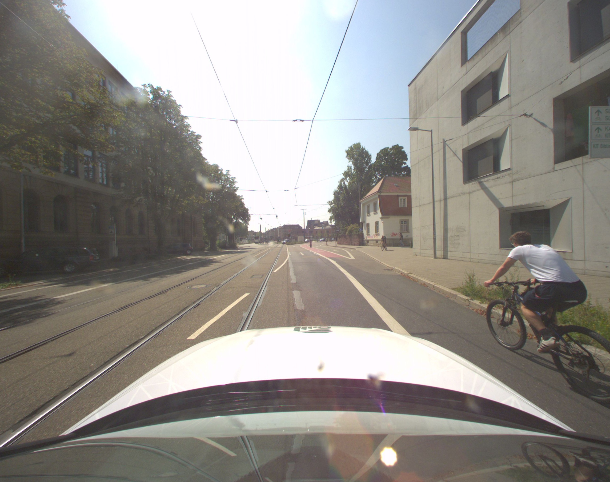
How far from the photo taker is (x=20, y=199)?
1556 cm

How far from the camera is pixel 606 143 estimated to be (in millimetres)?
3384

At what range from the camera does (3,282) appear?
9.17m

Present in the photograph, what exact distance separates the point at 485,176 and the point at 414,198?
254 inches

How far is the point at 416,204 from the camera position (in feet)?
58.4

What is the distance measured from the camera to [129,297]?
20.8 feet

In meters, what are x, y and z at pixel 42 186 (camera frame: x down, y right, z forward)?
(-3.87, -19.73, 16.91)

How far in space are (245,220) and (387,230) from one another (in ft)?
113

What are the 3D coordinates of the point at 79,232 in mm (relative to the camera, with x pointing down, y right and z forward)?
(-569, -19734, 19630)

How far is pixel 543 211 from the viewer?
9257 millimetres

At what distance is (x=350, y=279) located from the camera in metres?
8.74

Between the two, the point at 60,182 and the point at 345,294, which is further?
the point at 60,182

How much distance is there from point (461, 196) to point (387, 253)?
9.38 metres

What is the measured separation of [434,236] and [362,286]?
10.3 m

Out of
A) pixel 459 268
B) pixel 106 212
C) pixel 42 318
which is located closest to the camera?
pixel 42 318

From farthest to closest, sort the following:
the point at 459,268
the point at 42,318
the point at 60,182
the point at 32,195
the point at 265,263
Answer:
the point at 60,182 > the point at 32,195 > the point at 265,263 > the point at 459,268 > the point at 42,318

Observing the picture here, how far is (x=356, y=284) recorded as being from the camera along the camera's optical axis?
7.80 m

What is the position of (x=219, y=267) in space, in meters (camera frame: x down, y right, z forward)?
(1.53, -4.87, 12.46)

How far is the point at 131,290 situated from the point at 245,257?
12.2 meters

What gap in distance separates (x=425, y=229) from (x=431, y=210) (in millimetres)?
1488

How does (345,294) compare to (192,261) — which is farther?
(192,261)

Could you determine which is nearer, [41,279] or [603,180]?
[603,180]

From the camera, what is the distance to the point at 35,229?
1655 centimetres
